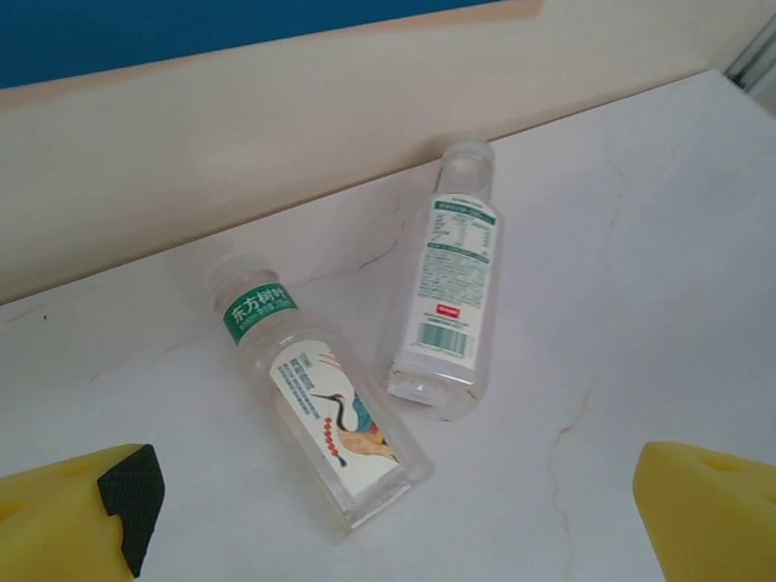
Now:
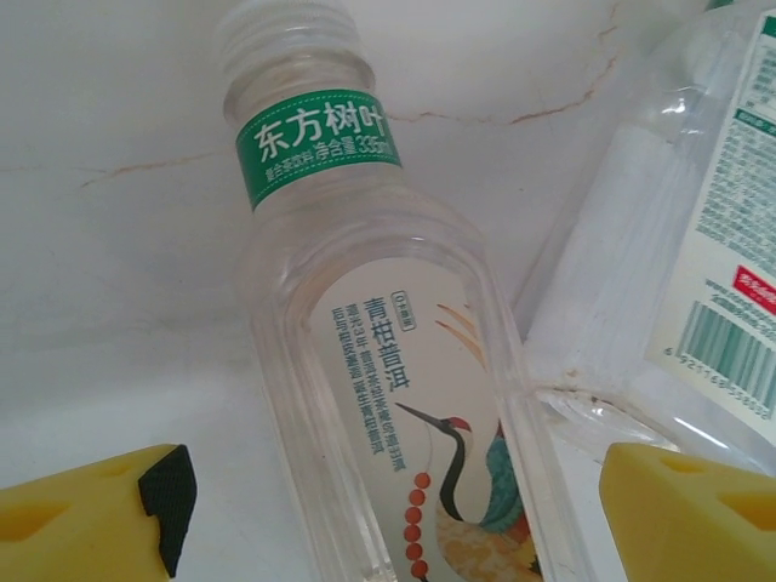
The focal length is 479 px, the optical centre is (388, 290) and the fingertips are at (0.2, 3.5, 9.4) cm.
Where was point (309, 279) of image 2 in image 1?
[266, 360]
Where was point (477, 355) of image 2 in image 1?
[339, 369]
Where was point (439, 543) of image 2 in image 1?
[340, 441]
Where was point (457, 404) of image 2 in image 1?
[336, 388]
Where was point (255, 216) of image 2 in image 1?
[239, 346]
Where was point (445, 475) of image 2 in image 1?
[337, 416]
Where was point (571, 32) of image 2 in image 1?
[378, 216]
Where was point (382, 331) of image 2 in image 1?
[299, 370]
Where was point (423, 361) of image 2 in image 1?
[318, 376]
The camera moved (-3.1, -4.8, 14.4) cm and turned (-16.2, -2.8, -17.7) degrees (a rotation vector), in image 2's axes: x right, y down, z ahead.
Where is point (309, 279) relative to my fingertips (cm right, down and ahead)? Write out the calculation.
In image 1: (266, 360)
Lens distortion: small
Corrected for the turn = (266, 360) rotated by (16.2, 2.8, 17.7) degrees = (295, 189)
Disparity in y = 189 - 279 = -90 px
Pixels from centre = 189 - 290 = -101 px
Depth = (focal length · move down - pixels from centre · move ahead) / disparity = (479 · (-4.8) - (-101) · 14.4) / (-90) = (-2299.2 - (-1454.4)) / (-90) = -844.8 / (-90) = 9.4 cm
Right of the camera = (x - centre x) · depth / focal length = (309 - 388) · 9.4 / 479 = -1.6 cm
Down from the camera = (y - centre y) · depth / focal length = (279 - 290) · 9.4 / 479 = -0.2 cm
Offset = (right, down, depth) - fingertips = (-1.6, -0.2, 9.4) - (0.2, 3.5, 9.4) = (-1.8, -3.7, 0.0) cm
Between the fingers? no
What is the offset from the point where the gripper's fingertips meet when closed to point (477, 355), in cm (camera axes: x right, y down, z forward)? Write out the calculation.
In image 1: (339, 369)
Lens distortion: small
Corrected for the turn = (339, 369) rotated by (16.2, 2.8, 17.7) degrees = (362, 220)
Disparity in y = 220 - 355 = -135 px
Pixels from centre = 220 - 290 = -70 px
Depth = (focal length · move down - pixels from centre · move ahead) / disparity = (479 · (-4.8) - (-70) · 14.4) / (-135) = (-2299.2 - (-1008)) / (-135) = -1291.2 / (-135) = 9.6 cm
Right of the camera = (x - centre x) · depth / focal length = (477 - 388) · 9.6 / 479 = 1.8 cm
Down from the camera = (y - centre y) · depth / focal length = (355 - 290) · 9.6 / 479 = 1.3 cm
Offset = (right, down, depth) - fingertips = (1.8, 1.3, 9.6) - (0.2, 3.5, 9.4) = (1.6, -2.2, 0.2) cm
Between the fingers? no
